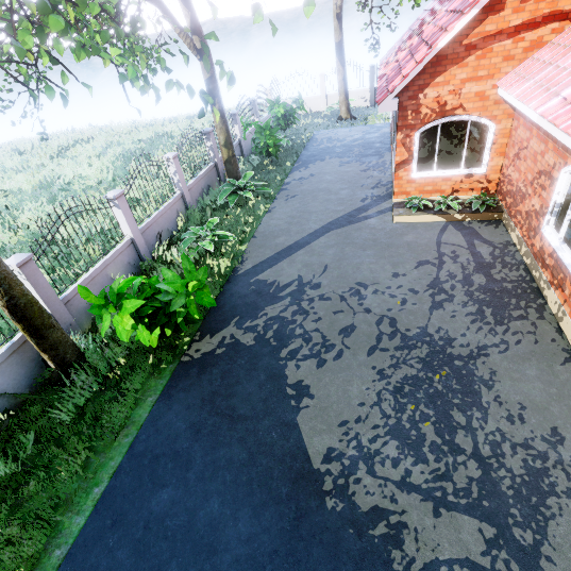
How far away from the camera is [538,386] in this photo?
5814 mm

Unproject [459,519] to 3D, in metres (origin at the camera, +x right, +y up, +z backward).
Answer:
(2.21, -2.99, -4.49)

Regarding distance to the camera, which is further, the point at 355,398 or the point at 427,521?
the point at 355,398

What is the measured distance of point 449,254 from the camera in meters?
9.04

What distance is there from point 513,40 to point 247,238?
852 cm

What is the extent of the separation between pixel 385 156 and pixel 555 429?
13112 mm

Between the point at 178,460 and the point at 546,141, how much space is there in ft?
31.4

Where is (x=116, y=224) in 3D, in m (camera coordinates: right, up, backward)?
(-6.80, 2.44, -13.29)

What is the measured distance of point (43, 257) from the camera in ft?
37.6

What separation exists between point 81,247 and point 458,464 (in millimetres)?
12651

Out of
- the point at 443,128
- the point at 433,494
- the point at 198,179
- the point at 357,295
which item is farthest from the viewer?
the point at 198,179

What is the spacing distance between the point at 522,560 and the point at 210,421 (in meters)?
4.60

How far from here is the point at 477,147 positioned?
991cm

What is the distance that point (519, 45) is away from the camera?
8.37m

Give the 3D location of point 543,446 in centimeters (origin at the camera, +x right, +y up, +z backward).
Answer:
(368, -229, -508)

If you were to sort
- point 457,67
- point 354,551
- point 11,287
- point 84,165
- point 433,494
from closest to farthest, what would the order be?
point 354,551 < point 433,494 < point 11,287 < point 457,67 < point 84,165

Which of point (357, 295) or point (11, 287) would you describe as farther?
point (357, 295)

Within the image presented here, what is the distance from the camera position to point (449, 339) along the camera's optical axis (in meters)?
6.82

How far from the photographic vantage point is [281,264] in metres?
9.81

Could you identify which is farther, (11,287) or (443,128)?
(443,128)

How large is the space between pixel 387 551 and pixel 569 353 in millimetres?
4673

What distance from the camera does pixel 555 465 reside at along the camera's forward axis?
16.0 feet

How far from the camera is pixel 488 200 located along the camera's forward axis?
1013cm
